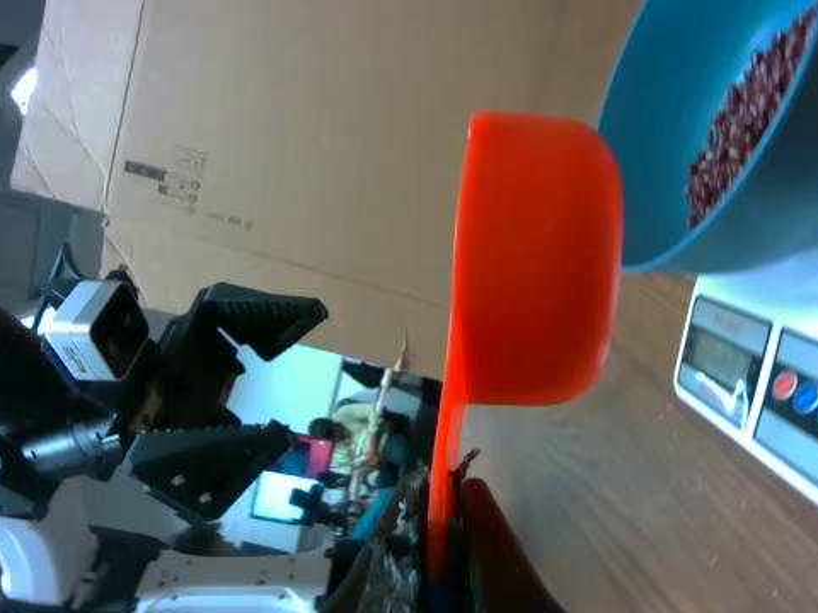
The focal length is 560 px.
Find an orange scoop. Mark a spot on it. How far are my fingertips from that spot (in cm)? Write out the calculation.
Where the fingertips would meet: at (456, 507), depth: about 9.5 cm
Orange scoop: at (539, 198), depth: about 9.6 cm
Ahead = object depth - fingertip depth = 9.6 - 9.5 = 0.1 cm
Right of the fingertips: about 1.4 cm
Down from the fingertips: about -5.3 cm
Distance = sqrt(ahead^2 + right^2 + down^2) = sqrt(0.1^2 + 1.4^2 + (-5.3)^2) = 5.5 cm
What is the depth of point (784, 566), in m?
0.243
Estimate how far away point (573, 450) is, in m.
0.484
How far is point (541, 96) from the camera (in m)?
0.970
